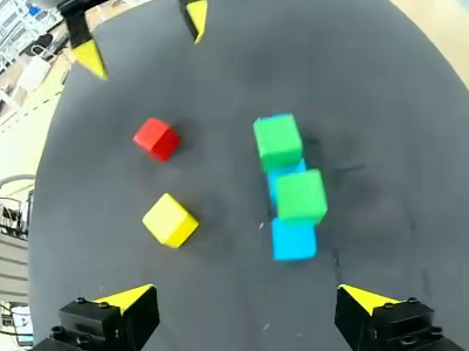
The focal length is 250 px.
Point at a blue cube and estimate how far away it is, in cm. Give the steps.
Pixel: (292, 242)
Edges: (273, 239), (315, 239)
Apparent span = 315 - 273 = 42 px
Physical span ≈ 3.1 cm
Depth = focal length × physical span / apparent span = 250 × 3.1 / 42 = 18.5 cm
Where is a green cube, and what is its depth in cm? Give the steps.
Pixel: (277, 135)
Edges: (273, 117), (285, 166)
Apparent span = √((285 - 273)² + (166 - 117)²) = 50 px
Physical span ≈ 3.8 cm
Depth = focal length × physical span / apparent span = 250 × 3.8 / 50 = 19.0 cm
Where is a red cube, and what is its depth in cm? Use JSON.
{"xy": [156, 137], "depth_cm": 22.0}
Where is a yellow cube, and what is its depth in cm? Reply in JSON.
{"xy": [169, 221], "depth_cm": 18.9}
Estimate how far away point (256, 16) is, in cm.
31.7
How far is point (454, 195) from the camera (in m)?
0.199
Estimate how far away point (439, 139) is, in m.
0.220
